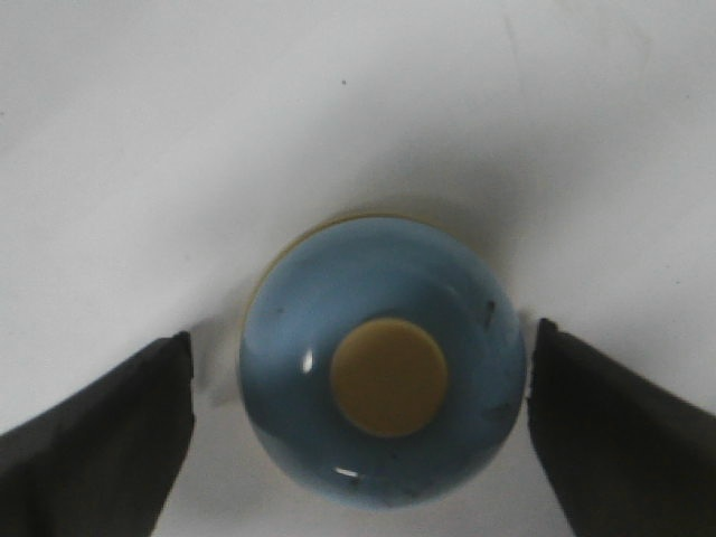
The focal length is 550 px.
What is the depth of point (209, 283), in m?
0.133
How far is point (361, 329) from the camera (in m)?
0.096
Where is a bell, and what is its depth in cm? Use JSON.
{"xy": [382, 360], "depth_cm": 9.3}
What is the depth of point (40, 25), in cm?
13.8
